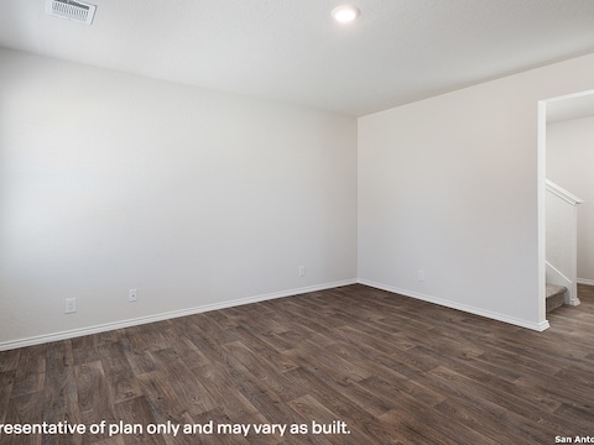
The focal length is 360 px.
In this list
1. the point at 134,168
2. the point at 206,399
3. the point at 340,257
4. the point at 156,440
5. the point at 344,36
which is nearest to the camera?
the point at 156,440

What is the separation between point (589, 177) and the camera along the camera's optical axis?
5.22m

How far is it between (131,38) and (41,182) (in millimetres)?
1459

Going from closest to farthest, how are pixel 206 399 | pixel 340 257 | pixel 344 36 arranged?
pixel 206 399 < pixel 344 36 < pixel 340 257

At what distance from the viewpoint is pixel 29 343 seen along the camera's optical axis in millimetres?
3132

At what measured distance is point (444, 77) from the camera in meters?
3.58

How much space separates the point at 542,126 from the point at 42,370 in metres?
4.72

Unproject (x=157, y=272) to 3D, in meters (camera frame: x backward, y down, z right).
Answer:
(-3.77, 0.52, -1.44)

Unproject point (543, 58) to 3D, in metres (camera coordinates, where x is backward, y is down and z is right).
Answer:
(-3.09, -1.43, 2.15)

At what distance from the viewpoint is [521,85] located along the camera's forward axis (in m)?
3.44

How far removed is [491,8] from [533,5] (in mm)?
254

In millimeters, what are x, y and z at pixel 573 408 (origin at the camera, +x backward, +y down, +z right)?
(-2100, 1104, 1642)

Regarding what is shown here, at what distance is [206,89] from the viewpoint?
400cm

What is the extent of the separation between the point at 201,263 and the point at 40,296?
146cm

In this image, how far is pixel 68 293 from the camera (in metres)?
3.30

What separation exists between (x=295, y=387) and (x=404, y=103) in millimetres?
3656

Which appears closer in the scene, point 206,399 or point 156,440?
point 156,440

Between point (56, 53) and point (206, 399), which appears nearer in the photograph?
point (206, 399)

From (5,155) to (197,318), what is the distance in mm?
2230

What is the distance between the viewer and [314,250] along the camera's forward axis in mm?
5000

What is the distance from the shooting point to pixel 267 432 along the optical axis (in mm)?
1939

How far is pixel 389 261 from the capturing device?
493 centimetres

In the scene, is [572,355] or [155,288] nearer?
[572,355]
